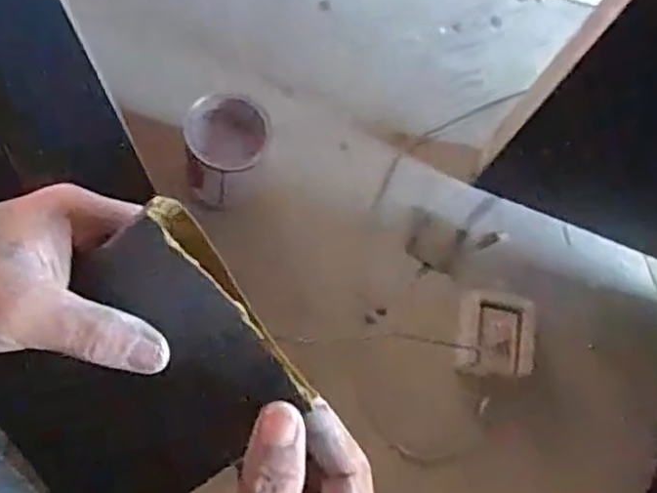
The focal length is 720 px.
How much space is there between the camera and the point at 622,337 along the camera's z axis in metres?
1.41

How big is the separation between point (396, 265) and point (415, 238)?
0.07 meters

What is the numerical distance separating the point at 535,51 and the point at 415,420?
910mm

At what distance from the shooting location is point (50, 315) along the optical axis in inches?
10.82

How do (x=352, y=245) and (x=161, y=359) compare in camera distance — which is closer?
(x=161, y=359)

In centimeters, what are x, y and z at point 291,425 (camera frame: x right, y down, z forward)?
(-1.5, 7.0, 27.9)

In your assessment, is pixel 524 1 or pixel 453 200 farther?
pixel 524 1

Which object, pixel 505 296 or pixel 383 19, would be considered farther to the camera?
pixel 383 19

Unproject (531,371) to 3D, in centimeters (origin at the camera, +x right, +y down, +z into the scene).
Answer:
(38.4, 23.6, 137.3)

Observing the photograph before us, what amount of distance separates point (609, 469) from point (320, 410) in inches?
46.59

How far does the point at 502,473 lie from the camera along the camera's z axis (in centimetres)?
133.6

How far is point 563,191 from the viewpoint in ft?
4.91

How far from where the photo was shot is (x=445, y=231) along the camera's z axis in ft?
4.91

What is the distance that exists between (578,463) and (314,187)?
0.74 meters

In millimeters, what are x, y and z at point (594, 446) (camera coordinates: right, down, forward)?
(483, 364, 1325)

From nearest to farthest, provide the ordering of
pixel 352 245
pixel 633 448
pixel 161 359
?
pixel 161 359, pixel 633 448, pixel 352 245

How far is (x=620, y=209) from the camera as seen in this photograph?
1467 millimetres

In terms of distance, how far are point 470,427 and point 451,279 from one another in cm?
28.7

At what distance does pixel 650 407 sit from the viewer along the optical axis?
1.35 meters

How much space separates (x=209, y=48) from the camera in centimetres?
166.7

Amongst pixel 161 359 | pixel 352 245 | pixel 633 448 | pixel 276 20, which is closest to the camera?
pixel 161 359

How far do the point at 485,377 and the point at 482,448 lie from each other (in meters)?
0.13

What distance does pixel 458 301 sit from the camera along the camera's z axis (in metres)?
1.42
